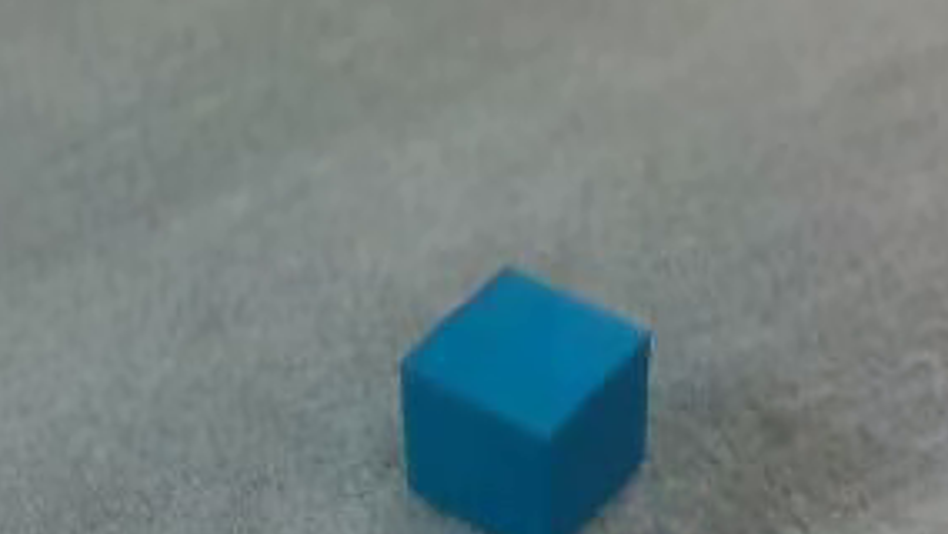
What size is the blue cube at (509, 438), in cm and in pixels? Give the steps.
Physical size ≈ 5.0 cm
Opposite edges: (470, 526), (573, 298)
Apparent size = sqrt((573 - 470)^2 + (526 - 298)^2) = 250 px
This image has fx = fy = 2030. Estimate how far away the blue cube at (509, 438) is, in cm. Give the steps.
Distance from the camera = focal length * physical size / apparent size = 2030 * 5.0 / 250 = 40.6 cm
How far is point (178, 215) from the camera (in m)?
0.475
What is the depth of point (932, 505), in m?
0.402
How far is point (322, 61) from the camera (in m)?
0.511
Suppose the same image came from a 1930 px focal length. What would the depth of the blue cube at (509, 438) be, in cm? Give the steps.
Distance from the camera = focal length * physical size / apparent size = 1930 * 5.0 / 250 = 38.6 cm
